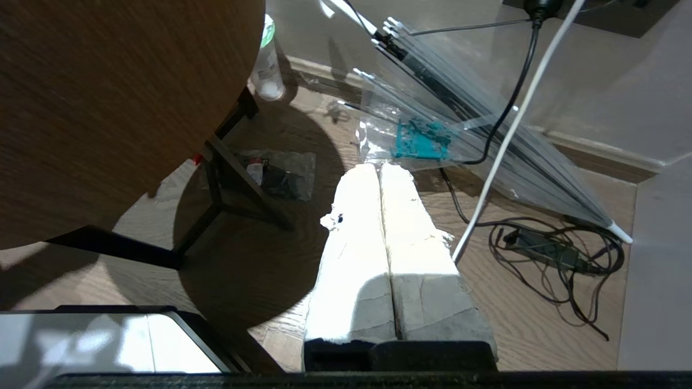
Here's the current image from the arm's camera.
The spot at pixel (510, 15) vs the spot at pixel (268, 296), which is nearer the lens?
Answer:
spot at pixel (510, 15)
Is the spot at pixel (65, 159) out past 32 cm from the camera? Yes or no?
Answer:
No.
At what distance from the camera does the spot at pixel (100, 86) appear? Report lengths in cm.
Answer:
17.2
